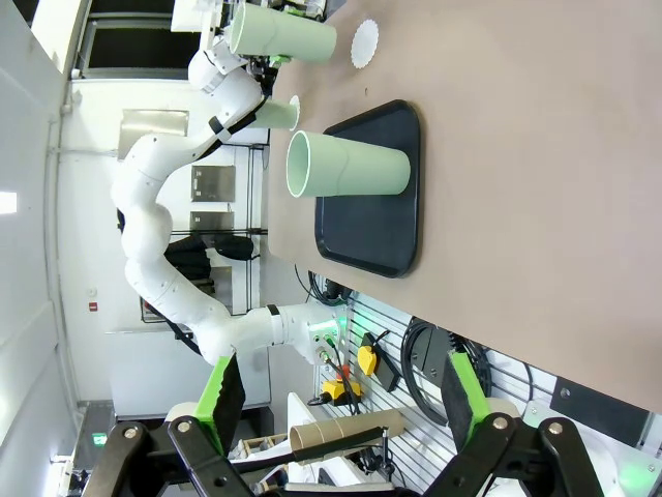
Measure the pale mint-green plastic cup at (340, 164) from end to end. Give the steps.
True span ≈ 17.1 cm
Opposite edges: (287, 164), (409, 164)
Span in pixels = 409 - 287 = 122 px
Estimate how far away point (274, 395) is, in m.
4.395
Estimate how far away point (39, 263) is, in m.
3.112
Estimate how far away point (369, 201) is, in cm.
62.1
